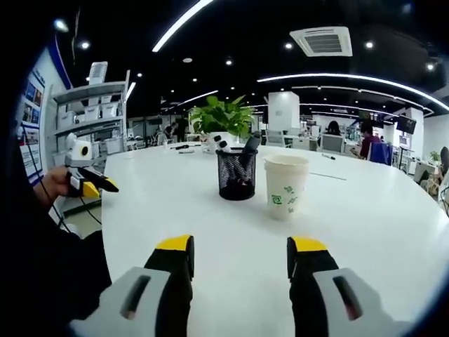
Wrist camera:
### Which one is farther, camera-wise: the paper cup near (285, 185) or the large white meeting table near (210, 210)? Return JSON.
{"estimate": "large white meeting table"}

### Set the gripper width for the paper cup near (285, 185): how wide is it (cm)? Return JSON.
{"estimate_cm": 5.8}

